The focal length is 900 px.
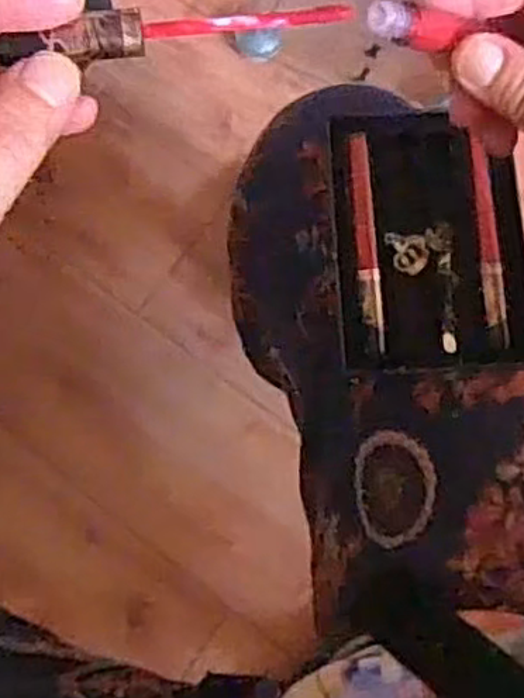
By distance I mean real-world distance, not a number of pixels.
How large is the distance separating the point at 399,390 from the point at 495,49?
0.637 feet

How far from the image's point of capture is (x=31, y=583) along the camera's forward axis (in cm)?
86.1

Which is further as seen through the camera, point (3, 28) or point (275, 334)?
point (275, 334)

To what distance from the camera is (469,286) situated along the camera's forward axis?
405 millimetres

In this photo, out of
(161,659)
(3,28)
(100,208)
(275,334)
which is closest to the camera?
(3,28)

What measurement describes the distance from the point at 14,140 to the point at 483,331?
247 millimetres

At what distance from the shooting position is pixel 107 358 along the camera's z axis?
3.037 feet

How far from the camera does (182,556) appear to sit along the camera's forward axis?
0.884 m

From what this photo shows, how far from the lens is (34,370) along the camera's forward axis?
90.9 cm

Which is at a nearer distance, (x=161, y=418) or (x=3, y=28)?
(x=3, y=28)

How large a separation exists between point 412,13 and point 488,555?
9.90 inches

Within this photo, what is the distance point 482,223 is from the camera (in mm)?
402

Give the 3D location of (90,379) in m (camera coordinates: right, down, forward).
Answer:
(-0.169, 0.026, 0.920)

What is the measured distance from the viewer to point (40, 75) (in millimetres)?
230

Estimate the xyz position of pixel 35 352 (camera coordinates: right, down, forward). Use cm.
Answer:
(-22.3, 0.0, 91.3)

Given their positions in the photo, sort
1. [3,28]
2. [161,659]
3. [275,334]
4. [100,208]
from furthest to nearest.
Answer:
[100,208] → [161,659] → [275,334] → [3,28]

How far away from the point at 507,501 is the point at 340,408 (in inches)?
3.60

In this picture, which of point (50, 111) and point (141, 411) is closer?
point (50, 111)

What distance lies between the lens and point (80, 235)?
94.3cm

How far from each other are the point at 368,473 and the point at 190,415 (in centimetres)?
48.9

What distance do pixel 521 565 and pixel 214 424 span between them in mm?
537

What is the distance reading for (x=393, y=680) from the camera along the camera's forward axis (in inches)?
15.05

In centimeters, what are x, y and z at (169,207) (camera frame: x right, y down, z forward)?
(-9.9, -15.2, 95.3)
